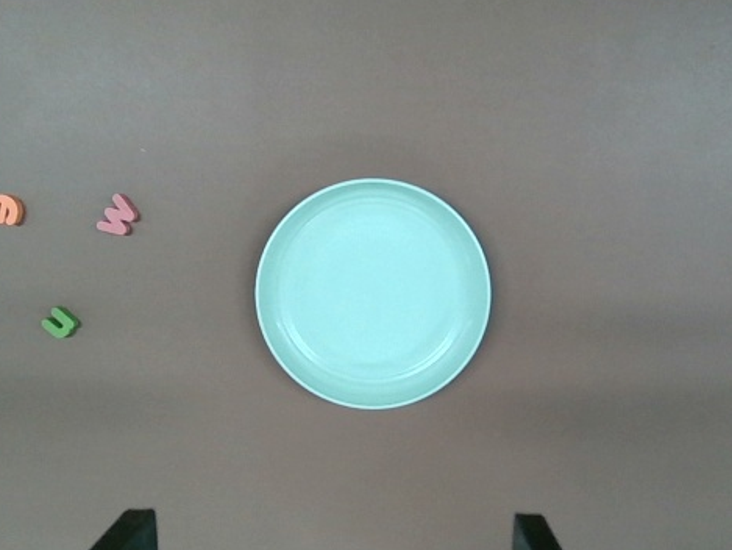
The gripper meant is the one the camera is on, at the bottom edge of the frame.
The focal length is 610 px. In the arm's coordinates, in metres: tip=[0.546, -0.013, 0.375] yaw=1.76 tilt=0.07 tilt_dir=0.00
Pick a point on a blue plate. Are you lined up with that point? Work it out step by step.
Blue plate: pixel (373, 280)
Where the gripper would land: (369, 296)
Error right in the picture ≈ 0.004 m
Error up in the picture ≈ 0.015 m
Picture right, in the arm's axes = (cos(yaw), sin(yaw)) = (cos(1.76), sin(1.76)) = (-0.188, 0.982)
Picture up, in the arm's axes = (-sin(yaw), cos(yaw)) = (-0.982, -0.188)
Move = error right × picture right + error up × picture up = 0.004 × (-0.188, 0.982) + 0.015 × (-0.982, -0.188) = (-0.015, 0.001) m
Target = tip + move = (0.546, -0.013) + (-0.015, 0.001) = (0.531, -0.012) m
Length of the move = √((-0.015)² + 0.001²) = 0.015 m
Lined up (within 0.02 m)? 0.015 < 0.02, so yes
